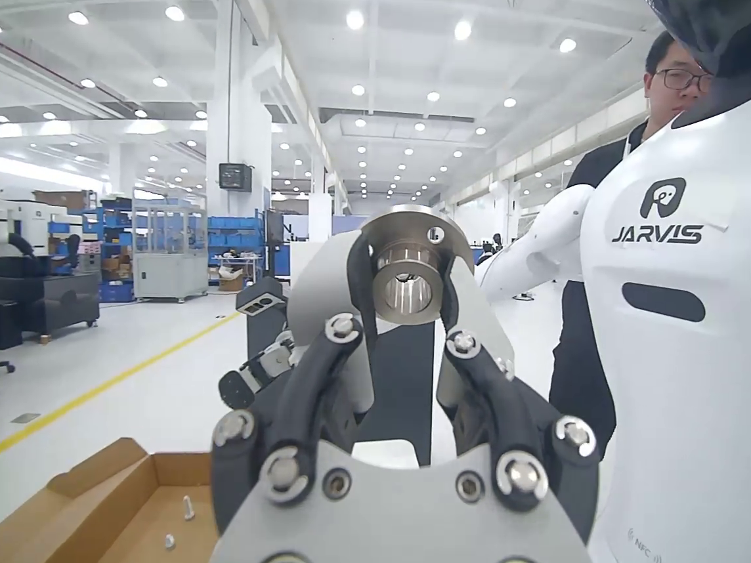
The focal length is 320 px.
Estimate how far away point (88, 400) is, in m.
2.097
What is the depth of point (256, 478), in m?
0.067
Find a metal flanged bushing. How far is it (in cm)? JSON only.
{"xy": [414, 243], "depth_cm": 12.5}
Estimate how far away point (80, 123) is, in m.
6.611
